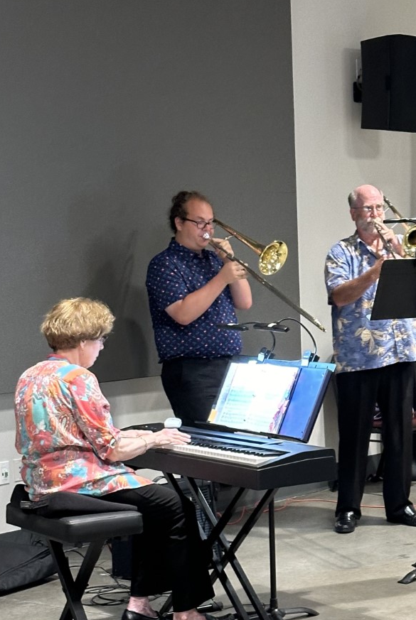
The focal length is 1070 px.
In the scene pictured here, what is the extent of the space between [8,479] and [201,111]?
2.09 m

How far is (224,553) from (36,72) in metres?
2.30

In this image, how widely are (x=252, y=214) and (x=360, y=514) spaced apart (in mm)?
1673

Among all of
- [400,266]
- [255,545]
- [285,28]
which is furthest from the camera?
[285,28]

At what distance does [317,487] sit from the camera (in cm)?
625

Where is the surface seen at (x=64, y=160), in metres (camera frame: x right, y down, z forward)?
(-0.64, -0.67, 4.83)

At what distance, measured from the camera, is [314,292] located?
6.21 meters

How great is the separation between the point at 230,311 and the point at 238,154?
1.07 metres

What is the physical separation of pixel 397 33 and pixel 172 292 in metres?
2.99

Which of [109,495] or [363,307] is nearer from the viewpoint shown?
[109,495]

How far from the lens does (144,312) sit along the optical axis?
17.0 feet

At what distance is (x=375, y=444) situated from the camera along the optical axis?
6657 mm

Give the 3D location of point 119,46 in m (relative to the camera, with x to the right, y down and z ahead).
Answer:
(-0.41, -1.24, 5.07)

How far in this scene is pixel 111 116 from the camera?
16.5 ft

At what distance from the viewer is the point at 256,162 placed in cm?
576

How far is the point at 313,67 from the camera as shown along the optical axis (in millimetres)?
6236

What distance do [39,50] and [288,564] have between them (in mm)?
2491

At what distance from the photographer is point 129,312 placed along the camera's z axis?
5.11 m

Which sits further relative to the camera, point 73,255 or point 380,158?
point 380,158

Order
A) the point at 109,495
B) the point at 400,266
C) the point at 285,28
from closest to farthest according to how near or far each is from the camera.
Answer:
the point at 109,495, the point at 400,266, the point at 285,28

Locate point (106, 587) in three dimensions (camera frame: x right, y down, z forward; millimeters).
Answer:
(-413, 1129, 4335)

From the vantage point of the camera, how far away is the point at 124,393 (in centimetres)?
517

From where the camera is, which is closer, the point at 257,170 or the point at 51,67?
the point at 51,67
